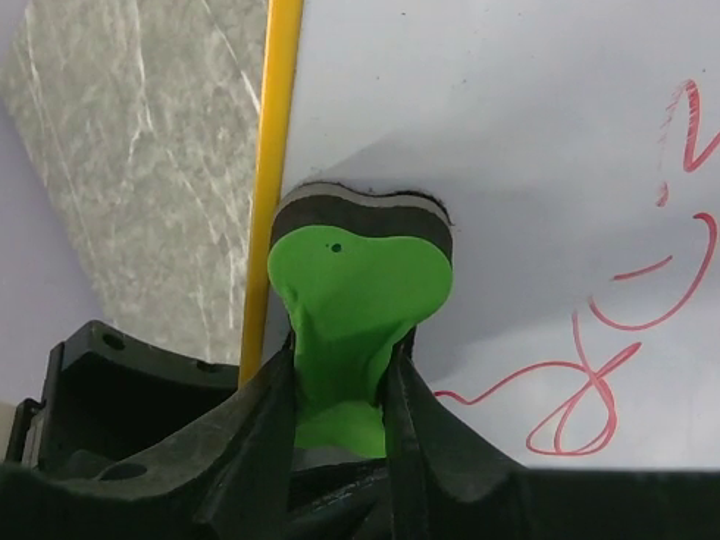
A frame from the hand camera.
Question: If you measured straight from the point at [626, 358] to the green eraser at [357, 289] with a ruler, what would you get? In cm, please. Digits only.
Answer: 8.3

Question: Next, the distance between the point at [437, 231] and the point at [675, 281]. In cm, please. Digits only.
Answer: 6.4

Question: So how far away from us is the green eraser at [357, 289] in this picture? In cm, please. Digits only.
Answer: 11.7

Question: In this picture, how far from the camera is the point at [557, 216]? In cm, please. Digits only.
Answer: 13.1

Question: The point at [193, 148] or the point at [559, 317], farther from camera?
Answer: point at [193, 148]

